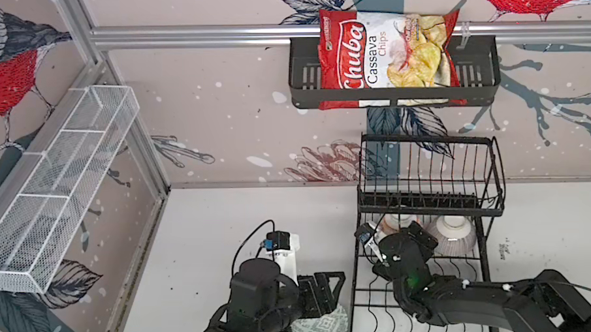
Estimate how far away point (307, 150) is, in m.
1.204
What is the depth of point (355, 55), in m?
0.883
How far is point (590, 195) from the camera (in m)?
1.218
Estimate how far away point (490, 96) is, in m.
0.920
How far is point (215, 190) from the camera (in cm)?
124.1
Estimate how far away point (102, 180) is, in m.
0.817
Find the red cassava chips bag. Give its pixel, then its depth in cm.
(356, 48), 88.2 cm
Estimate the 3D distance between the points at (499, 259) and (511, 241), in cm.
6.8
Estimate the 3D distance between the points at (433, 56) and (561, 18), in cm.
29.6
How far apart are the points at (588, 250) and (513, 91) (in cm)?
40.5
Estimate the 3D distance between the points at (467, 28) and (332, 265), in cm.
56.6
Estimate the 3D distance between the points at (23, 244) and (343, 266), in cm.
58.6
